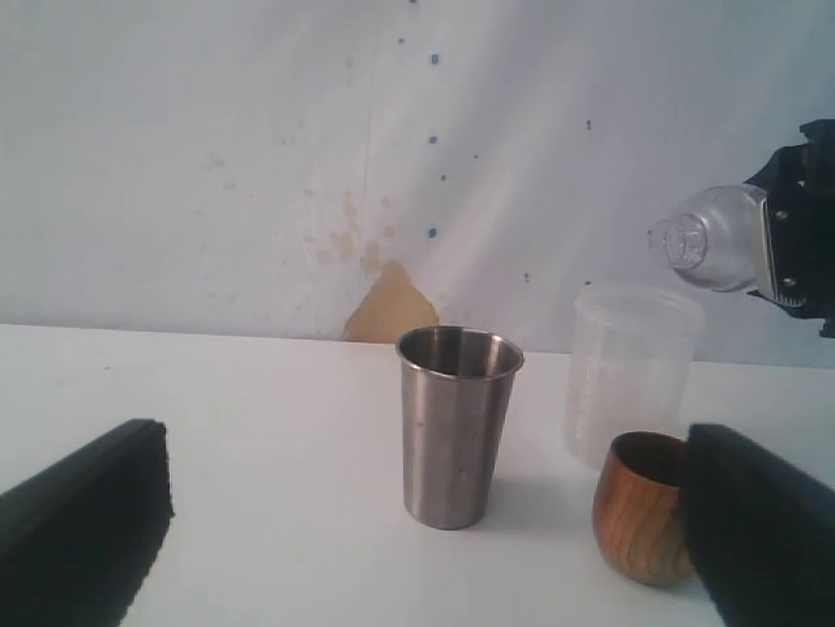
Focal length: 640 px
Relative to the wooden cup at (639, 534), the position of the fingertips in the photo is higher.
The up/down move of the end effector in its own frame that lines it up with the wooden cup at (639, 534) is 21cm down.
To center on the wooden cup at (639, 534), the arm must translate right.
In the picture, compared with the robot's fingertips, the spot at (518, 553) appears lower.
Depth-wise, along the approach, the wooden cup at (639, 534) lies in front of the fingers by 21cm.
